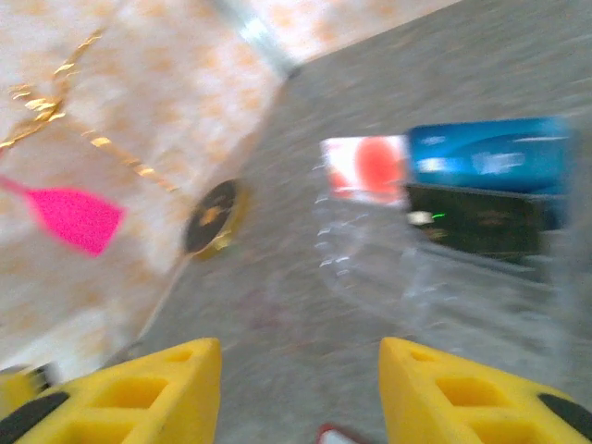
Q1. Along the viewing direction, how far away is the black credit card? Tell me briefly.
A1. The black credit card sits 21.7 cm from the camera.

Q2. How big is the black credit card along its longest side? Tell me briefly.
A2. Physically, the black credit card is about 8.2 cm in length.

